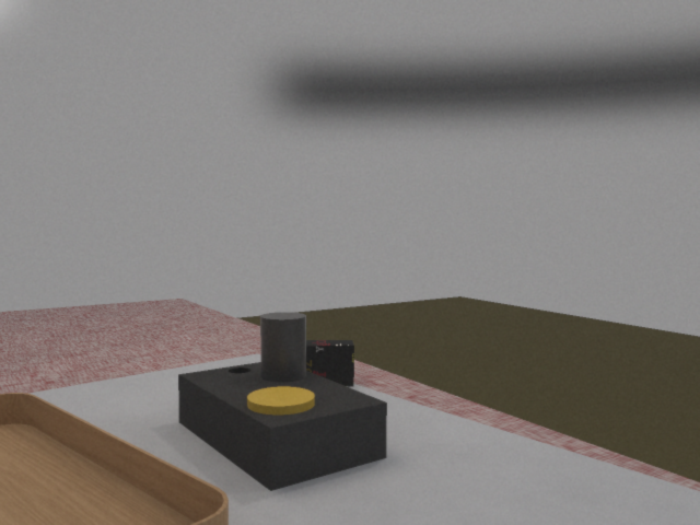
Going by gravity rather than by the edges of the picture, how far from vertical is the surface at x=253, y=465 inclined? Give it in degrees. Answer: 0 degrees.
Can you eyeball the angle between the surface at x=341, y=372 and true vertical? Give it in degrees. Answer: 0 degrees.
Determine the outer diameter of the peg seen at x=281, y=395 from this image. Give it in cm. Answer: 5.1 cm.
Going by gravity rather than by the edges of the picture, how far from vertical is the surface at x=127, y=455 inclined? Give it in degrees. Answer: 0 degrees.
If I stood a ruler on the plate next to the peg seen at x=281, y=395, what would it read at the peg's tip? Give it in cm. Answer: 0.6 cm.
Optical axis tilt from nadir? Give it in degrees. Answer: 85 degrees.
